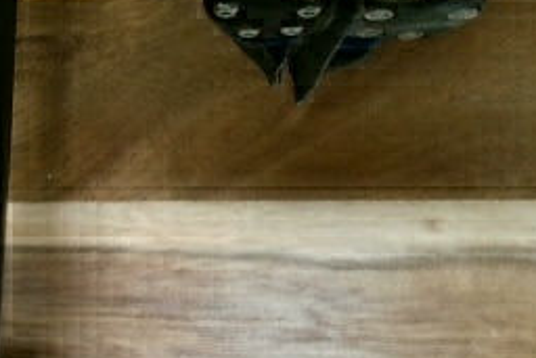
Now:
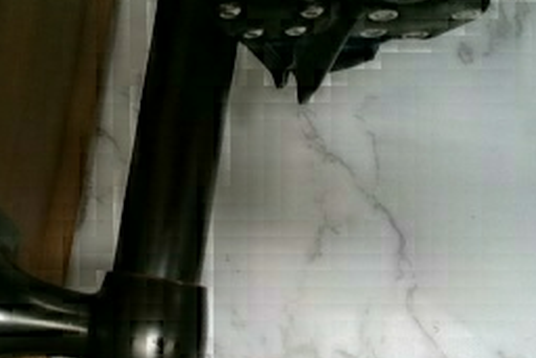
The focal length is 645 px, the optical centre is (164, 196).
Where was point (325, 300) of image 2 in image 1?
out of view
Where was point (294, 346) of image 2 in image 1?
out of view
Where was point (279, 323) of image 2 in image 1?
out of view
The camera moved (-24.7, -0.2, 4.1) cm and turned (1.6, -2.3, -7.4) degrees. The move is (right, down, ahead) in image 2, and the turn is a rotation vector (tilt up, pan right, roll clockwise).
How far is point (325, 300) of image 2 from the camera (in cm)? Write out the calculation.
Same point in image 1: out of view, so can't triangulate
Estimated depth: about 21.2 cm
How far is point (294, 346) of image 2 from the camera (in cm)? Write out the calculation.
Same point in image 1: out of view, so can't triangulate
Estimated depth: about 21.1 cm
